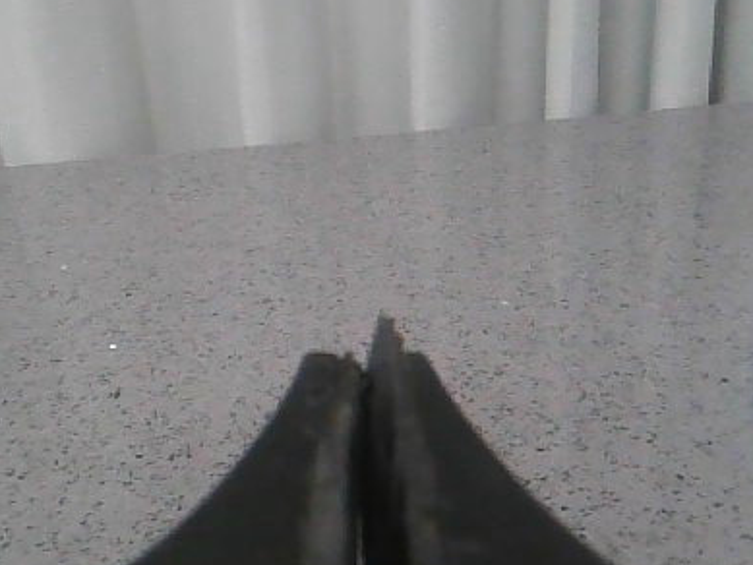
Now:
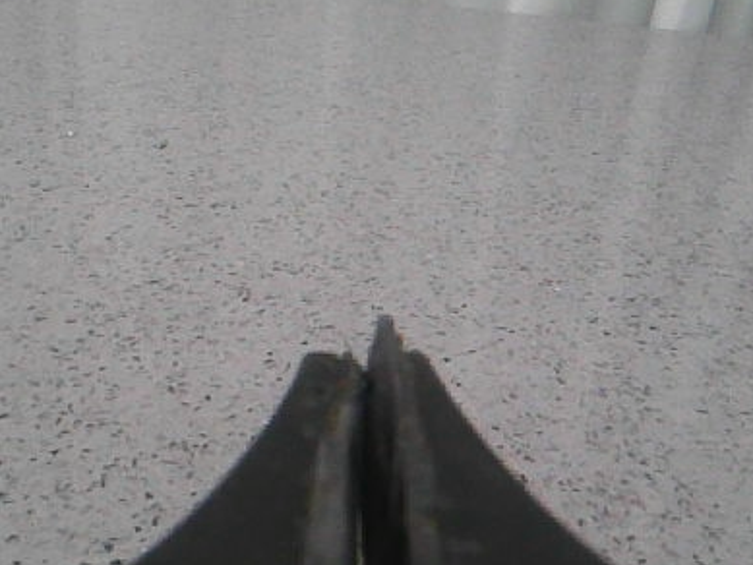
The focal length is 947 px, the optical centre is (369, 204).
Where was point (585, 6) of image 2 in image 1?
[484, 108]
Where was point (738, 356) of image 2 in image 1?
[641, 519]
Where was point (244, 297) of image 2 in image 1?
hidden
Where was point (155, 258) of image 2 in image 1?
[131, 533]
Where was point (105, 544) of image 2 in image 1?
out of view
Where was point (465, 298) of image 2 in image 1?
hidden
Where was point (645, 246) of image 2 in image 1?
[556, 406]
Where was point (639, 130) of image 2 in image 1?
[543, 259]
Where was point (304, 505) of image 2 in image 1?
on the gripper
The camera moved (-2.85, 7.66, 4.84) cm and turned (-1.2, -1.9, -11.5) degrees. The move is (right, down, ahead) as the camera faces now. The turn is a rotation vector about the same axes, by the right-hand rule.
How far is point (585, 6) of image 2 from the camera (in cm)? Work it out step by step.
Match in image 1: (484, 108)
Lens distortion: small
Without the rotation = (484, 108) rotated by (1.2, 1.9, 11.5) degrees = (535, 116)
Shift in y = 116 - 6 = 110 px
Pixels from centre = 116 - 204 = -88 px
Depth = (focal length · move down - pixels from centre · move ahead) / shift = (947 · 7.66 - (-88) · 4.84) / 110 = (7254.02 - (-425.92)) / 110 = 7679.94 / 110 = 69.8 cm
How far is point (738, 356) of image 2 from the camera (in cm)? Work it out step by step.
Match in image 1: (641, 519)
Lens distortion: small
Without the rotation = (641, 519) rotated by (1.2, 1.9, 11.5) degrees = (606, 551)
Shift in y = 551 - 356 = 195 px
Pixels from centre = 551 - 204 = 347 px
Depth = (focal length · move down - pixels from centre · move ahead) / shift = (947 · 7.66 - 347 · 4.84) / 195 = (7254.02 - 1679.48) / 195 = 5574.54 / 195 = 28.6 cm
